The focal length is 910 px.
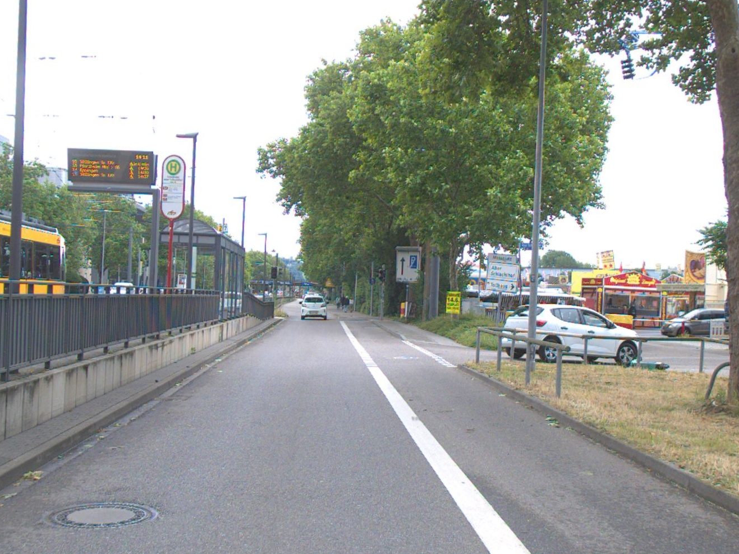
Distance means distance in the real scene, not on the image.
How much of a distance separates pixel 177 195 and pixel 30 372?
10.9 meters

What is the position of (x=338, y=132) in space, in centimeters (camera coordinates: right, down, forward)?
(-163, -726, 4774)

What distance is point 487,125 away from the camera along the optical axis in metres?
35.9

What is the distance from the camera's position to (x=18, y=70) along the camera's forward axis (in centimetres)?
946

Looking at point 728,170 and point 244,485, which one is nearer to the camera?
point 244,485

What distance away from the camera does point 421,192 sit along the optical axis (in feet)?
121

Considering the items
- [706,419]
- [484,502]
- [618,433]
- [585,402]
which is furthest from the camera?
[585,402]

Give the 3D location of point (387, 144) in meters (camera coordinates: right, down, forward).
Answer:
(0.75, -5.31, 38.26)

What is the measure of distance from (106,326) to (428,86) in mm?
8651

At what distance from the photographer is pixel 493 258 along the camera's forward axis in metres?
35.5

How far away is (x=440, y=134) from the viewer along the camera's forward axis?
35.7m

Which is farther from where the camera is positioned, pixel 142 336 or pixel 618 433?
pixel 142 336

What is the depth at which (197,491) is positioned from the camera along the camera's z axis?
23.2ft

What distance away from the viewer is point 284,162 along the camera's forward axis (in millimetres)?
55569

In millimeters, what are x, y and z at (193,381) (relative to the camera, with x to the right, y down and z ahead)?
(-3145, 1790, 16136)

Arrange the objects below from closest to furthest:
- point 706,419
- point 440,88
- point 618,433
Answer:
point 618,433 < point 706,419 < point 440,88

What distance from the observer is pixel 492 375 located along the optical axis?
17.1m

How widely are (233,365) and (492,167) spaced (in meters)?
18.5

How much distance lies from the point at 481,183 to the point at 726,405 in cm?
2441

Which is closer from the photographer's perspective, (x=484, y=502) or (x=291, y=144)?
(x=484, y=502)

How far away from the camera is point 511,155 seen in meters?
37.1

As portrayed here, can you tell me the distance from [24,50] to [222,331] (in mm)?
17615

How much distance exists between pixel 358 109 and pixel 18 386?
3178cm
